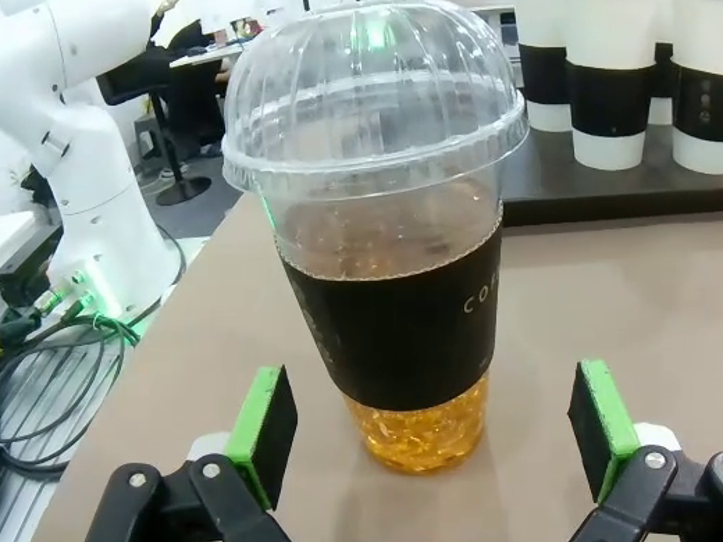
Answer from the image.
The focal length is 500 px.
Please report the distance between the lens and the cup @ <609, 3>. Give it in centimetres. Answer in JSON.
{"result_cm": 33.6}
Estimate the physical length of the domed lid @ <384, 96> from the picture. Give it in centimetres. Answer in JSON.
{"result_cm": 8.0}
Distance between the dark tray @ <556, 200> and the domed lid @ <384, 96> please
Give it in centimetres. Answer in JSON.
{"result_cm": 24.7}
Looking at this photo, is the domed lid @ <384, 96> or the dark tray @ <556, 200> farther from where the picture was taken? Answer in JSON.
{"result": "dark tray"}
